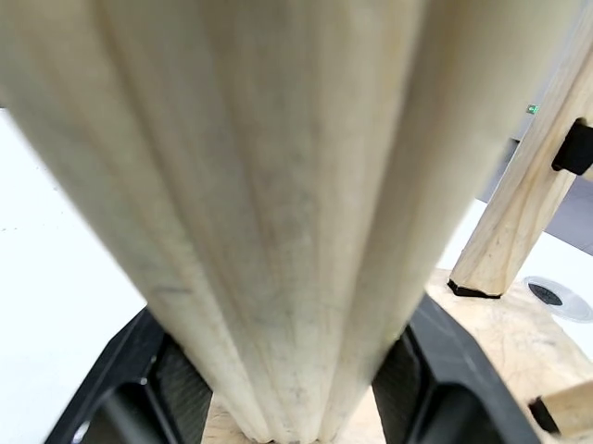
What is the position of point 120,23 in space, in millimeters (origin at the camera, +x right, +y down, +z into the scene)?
(-19, -24, 31)

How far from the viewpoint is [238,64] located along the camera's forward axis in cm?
3.2

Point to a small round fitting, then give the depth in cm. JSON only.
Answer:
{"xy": [555, 297], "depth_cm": 22.1}

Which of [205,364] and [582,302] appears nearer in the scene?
[205,364]

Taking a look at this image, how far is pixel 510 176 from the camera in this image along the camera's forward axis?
18.1cm

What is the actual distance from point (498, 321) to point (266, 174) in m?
0.208

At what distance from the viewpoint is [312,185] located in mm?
39

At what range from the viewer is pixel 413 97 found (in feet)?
0.112

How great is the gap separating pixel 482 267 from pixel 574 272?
0.133m

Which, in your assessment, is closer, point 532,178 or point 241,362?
point 241,362

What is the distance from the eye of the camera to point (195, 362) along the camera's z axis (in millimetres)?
64

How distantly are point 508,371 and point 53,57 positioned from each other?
0.211 meters

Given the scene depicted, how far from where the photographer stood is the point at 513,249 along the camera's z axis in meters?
0.194

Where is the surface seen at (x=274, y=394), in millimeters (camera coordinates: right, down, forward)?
(-5, 38, 69)

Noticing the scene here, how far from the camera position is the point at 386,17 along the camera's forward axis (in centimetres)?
3.1

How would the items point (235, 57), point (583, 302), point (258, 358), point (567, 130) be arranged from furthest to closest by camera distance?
point (583, 302) > point (567, 130) > point (258, 358) > point (235, 57)

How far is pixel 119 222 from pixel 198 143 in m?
0.018

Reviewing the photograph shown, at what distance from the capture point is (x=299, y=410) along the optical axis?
0.075 metres
